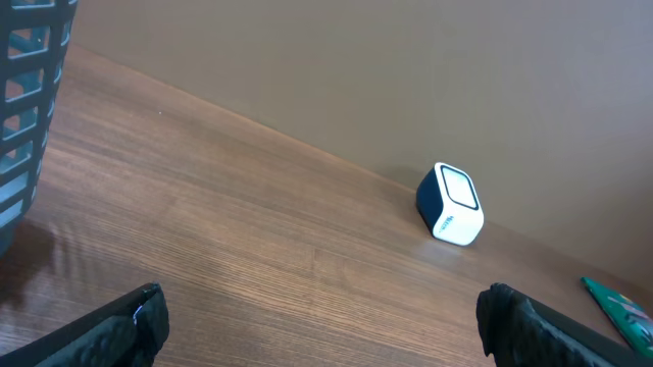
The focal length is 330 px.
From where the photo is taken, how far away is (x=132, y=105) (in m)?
0.474

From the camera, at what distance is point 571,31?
0.534m

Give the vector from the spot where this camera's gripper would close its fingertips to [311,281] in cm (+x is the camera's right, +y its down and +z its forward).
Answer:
(-1.5, 7.0, 25.6)

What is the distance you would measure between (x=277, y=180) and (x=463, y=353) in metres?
0.319

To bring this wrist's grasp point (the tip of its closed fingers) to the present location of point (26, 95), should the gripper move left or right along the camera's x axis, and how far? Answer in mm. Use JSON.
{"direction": "left", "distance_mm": 152}

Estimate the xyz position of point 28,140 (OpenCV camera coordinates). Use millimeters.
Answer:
(-171, -25, 187)

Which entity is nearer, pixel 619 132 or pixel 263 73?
pixel 263 73

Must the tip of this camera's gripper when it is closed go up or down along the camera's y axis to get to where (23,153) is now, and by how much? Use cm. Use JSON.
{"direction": "up", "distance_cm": 5.2}

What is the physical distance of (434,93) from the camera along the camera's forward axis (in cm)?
59.0

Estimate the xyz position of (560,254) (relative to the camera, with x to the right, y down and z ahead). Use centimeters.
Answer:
(54.5, 16.3, 76.5)

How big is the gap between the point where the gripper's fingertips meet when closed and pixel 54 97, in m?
0.207

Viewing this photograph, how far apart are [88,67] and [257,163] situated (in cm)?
30.3

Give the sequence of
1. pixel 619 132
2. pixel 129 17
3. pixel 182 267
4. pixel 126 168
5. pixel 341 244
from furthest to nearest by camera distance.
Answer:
1. pixel 619 132
2. pixel 129 17
3. pixel 341 244
4. pixel 126 168
5. pixel 182 267

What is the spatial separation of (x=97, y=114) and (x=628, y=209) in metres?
1.006

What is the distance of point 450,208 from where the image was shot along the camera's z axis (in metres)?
0.535

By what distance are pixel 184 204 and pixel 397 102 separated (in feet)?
1.337

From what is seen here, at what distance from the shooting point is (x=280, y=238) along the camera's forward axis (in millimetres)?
386

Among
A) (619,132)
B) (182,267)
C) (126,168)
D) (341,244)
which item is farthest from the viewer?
(619,132)

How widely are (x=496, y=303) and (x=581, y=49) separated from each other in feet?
2.129

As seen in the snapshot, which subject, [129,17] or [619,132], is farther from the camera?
[619,132]

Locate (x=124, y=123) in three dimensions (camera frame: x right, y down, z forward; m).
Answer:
(-0.265, -0.080, 0.431)

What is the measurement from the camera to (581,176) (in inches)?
26.54

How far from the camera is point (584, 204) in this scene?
27.94 inches

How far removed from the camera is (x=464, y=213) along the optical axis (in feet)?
1.774

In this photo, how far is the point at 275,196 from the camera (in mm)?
451

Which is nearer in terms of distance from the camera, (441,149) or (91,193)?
(91,193)

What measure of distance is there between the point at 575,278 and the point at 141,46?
0.949 m
